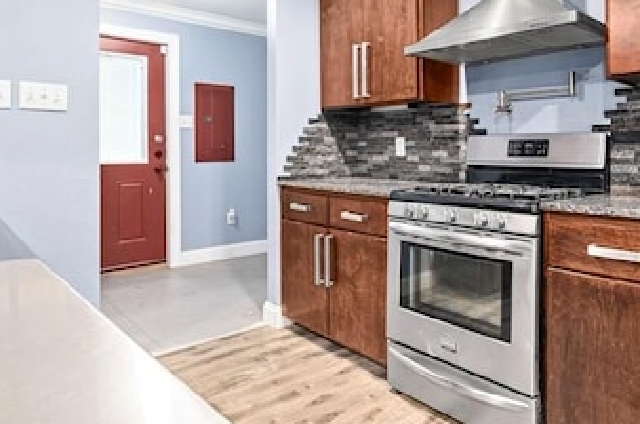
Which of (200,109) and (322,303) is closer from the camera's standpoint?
(322,303)

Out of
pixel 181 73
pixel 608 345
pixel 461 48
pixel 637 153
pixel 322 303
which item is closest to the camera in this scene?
pixel 608 345

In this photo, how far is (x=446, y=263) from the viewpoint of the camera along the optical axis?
2.09m

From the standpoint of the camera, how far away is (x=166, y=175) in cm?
502

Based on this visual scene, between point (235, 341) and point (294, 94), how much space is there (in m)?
1.51

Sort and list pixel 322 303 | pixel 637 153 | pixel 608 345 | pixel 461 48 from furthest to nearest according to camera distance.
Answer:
1. pixel 322 303
2. pixel 461 48
3. pixel 637 153
4. pixel 608 345

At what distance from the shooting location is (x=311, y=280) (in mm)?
2978

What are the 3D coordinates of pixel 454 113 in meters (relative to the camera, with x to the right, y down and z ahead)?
(0.77, -0.56, 2.82)

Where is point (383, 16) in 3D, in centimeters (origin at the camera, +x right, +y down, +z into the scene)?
(37, -111, 282)

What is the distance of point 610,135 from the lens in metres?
2.05

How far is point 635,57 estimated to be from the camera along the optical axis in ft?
5.53

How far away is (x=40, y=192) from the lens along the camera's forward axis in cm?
260

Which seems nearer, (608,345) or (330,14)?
(608,345)

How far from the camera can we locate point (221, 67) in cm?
517

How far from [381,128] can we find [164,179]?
2440 millimetres

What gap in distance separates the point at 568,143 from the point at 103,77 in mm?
3865

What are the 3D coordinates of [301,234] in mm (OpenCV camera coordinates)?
(-74, 117, 3035)

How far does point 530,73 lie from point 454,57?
0.42 meters

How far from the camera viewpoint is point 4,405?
0.53 m

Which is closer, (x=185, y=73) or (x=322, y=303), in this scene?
(x=322, y=303)

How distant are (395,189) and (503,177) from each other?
0.56 meters

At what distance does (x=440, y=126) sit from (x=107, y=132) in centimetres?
305

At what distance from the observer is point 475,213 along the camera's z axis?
191 cm
